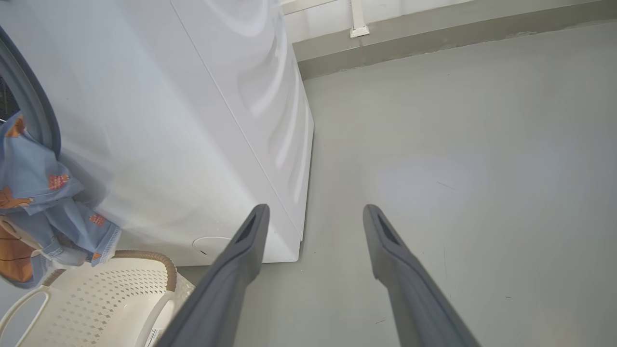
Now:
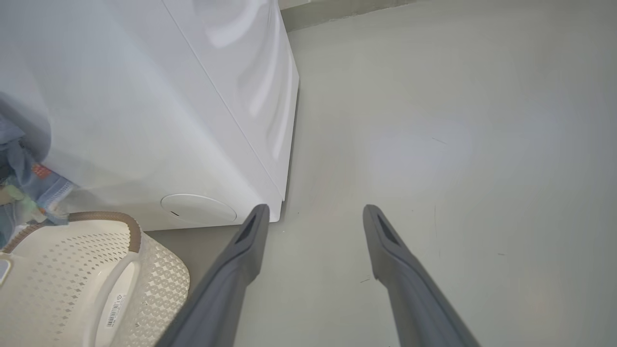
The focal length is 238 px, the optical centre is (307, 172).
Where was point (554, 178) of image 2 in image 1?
[554, 226]
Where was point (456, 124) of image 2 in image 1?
[461, 171]
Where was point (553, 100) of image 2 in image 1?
[551, 150]
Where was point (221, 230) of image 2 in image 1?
hidden
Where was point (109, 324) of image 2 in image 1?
out of view
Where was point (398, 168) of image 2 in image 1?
[408, 213]
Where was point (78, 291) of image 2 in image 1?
[104, 323]
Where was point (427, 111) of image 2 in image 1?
[433, 158]
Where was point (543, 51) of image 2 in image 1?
[540, 102]
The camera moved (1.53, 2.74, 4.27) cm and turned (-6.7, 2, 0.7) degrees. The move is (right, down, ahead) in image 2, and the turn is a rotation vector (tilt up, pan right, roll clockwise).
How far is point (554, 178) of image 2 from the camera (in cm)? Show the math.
Match in image 1: (554, 226)
Lens distortion: too large to triangulate
Estimated depth ≈ 31.9 cm
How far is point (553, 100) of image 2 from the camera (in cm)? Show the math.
Match in image 1: (551, 150)
Lens distortion: too large to triangulate
Estimated depth ≈ 38.7 cm
